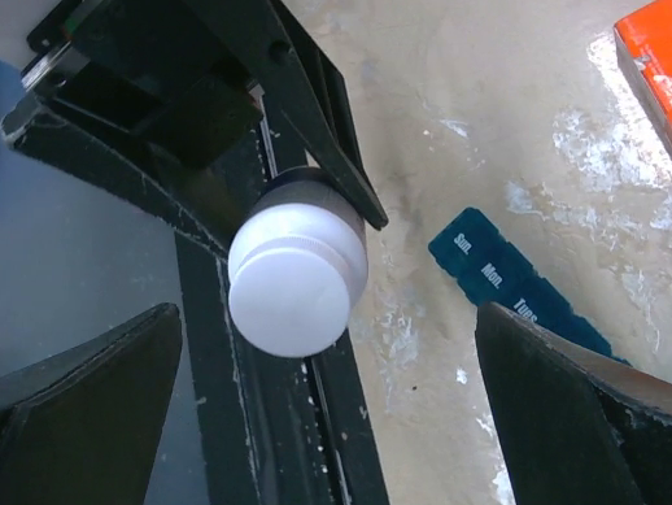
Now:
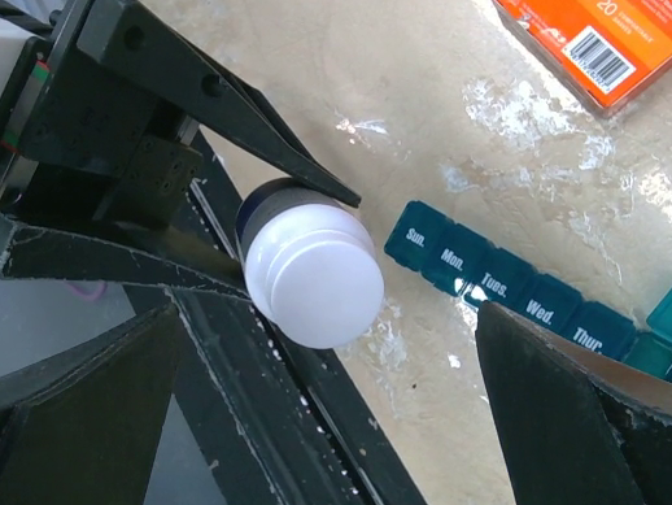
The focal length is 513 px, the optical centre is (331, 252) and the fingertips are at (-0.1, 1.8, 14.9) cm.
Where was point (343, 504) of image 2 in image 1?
[309, 478]
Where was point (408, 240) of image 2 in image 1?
[454, 244]
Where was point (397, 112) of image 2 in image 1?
[484, 119]
